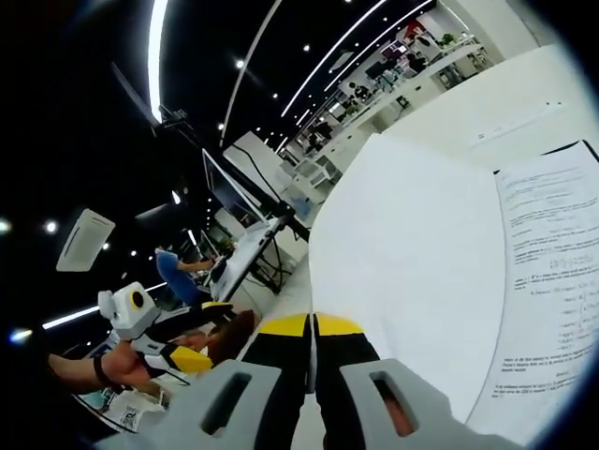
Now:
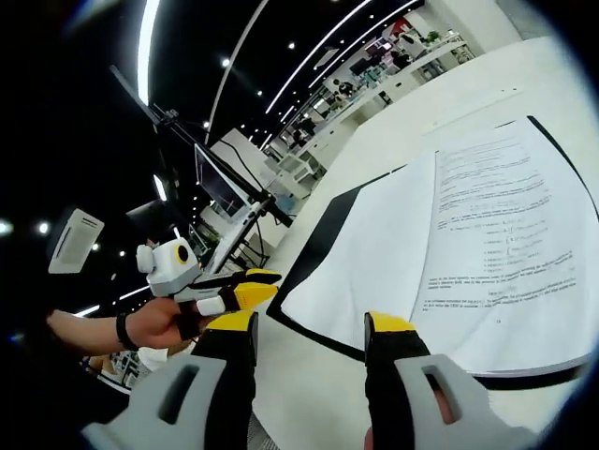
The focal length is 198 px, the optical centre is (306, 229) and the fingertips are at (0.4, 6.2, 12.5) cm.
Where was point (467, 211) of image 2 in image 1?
[547, 268]
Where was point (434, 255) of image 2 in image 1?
[509, 325]
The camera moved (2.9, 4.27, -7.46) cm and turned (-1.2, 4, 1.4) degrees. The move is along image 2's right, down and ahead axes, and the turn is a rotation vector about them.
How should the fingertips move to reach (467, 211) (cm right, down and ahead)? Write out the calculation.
In image 1: (547, 268)
Lens distortion: too large to triangulate
Estimated depth ≈ 14.8 cm
Right of the camera ≈ 15.9 cm
Down from the camera ≈ -1.8 cm
From the fingertips = (right, down, depth) - fingertips = (15.9, -1.8, 14.8) - (0.4, 6.2, 12.5) = (15.5, -8.0, 2.3) cm
Between the fingers? no
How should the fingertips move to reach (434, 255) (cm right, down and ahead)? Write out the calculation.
In image 1: (509, 325)
Lens distortion: too large to triangulate
Estimated depth ≈ 15.6 cm
Right of the camera ≈ 11.9 cm
Down from the camera ≈ 2.4 cm
From the fingertips = (right, down, depth) - fingertips = (11.9, 2.4, 15.6) - (0.4, 6.2, 12.5) = (11.5, -3.8, 3.1) cm
Between the fingers? no
